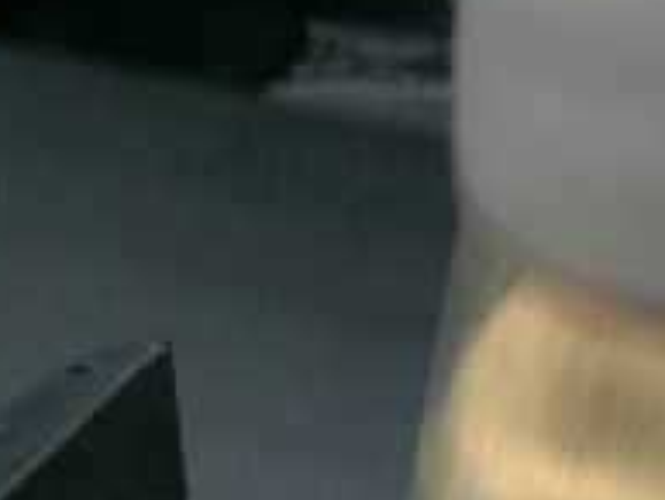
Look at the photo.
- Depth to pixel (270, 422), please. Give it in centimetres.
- 42.9 centimetres
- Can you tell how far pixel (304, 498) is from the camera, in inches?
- 15.7 inches
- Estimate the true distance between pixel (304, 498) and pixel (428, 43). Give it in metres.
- 2.168 metres
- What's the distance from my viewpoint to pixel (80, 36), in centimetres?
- 174.7 centimetres
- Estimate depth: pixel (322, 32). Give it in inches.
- 94.4 inches
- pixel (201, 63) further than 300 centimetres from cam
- no
